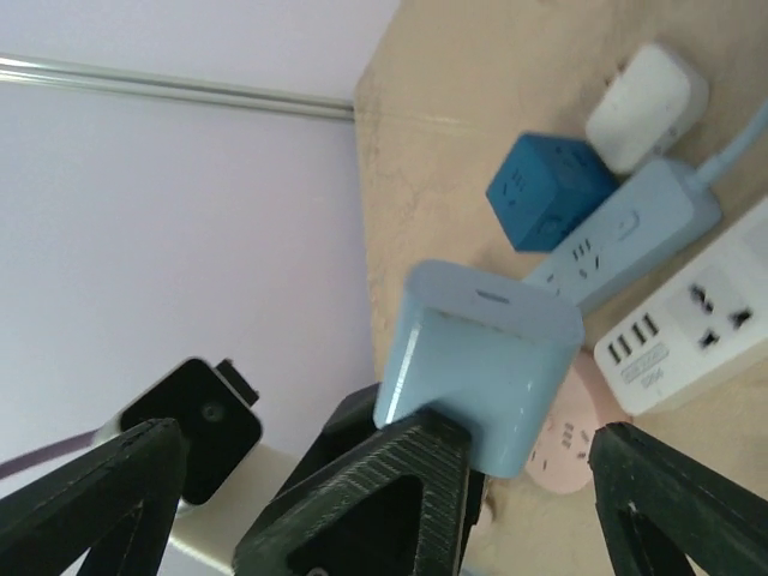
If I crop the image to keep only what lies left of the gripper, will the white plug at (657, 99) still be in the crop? no
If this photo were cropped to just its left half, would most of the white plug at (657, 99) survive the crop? no
